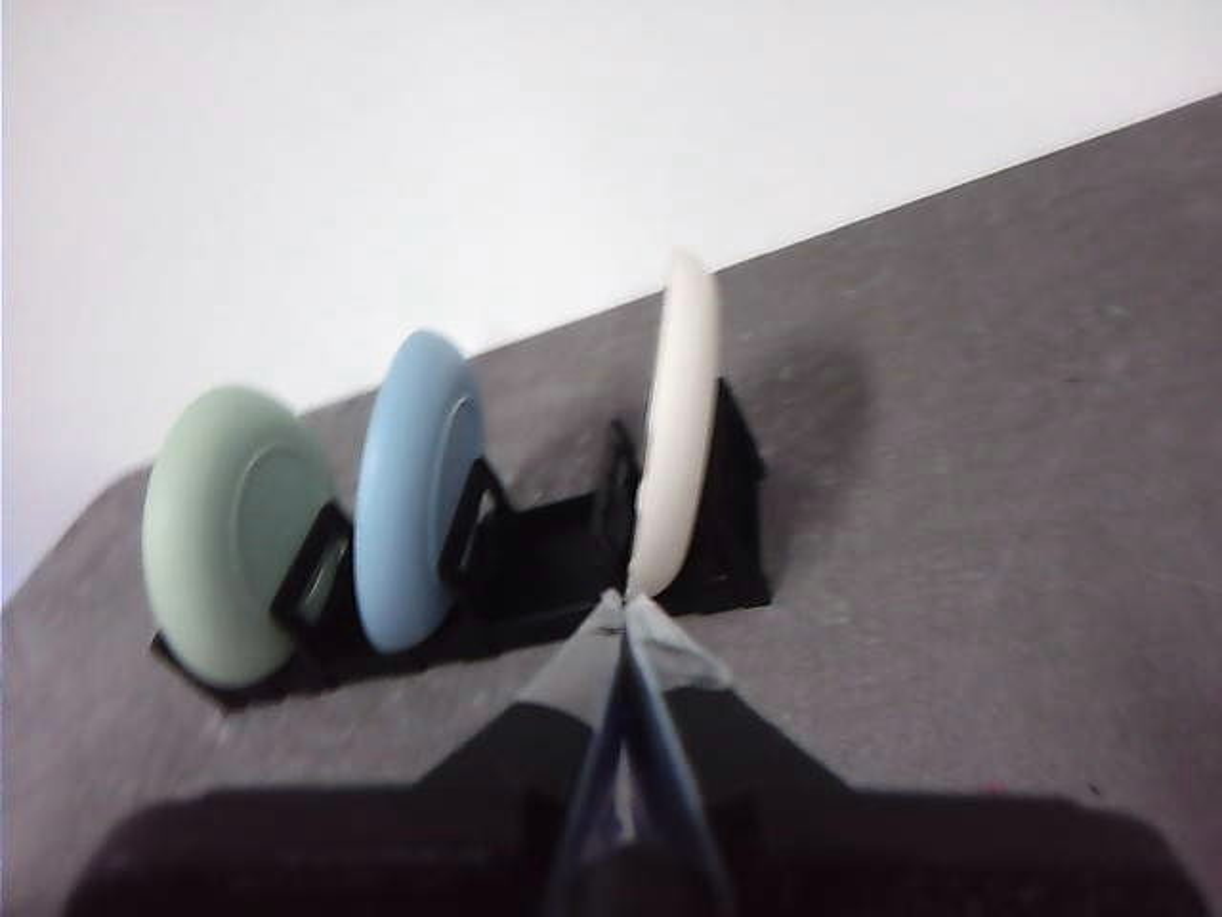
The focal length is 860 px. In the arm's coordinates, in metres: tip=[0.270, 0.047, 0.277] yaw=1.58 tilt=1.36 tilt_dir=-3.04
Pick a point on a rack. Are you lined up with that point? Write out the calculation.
Rack: pixel (556, 554)
Spot straight below the gripper: below the picture
Error right in the picture ≈ -0.147 m
Error up in the picture ≈ 0.344 m
Picture right, in the arm's axes = (cos(yaw), sin(yaw)) = (cos(1.58), sin(1.58)) = (-0.009, 1.000)
Picture up, in the arm's axes = (-sin(yaw), cos(yaw)) = (-1.000, -0.009)
Move = error right · picture right + error up · picture up = -0.147 · (-0.009, 1.000) + 0.344 · (-1.000, -0.009) = (-0.343, -0.150) m
New position = tip + move = (0.270, 0.047) + (-0.343, -0.150) = (-0.073, -0.103) m
Length of the move = √((-0.343)² + (-0.150)²) = 0.374 m
Lined up (within 0.02 m)? 0.374 ≥ 0.02, so no
